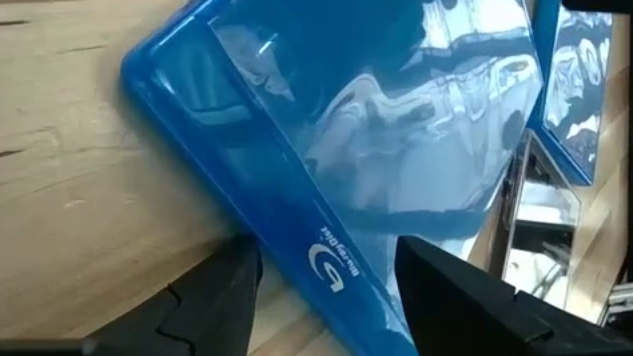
dist pixel column 465, row 43 to pixel column 154, row 183? In cm, please. Answer in JSON. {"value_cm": 14.0}
depth from camera for pixel column 290, row 76
In cm, please. Answer in JSON. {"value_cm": 11.1}
Check if pixel column 291, row 199 is closer to camera than pixel column 465, row 43. Answer in JSON. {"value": true}
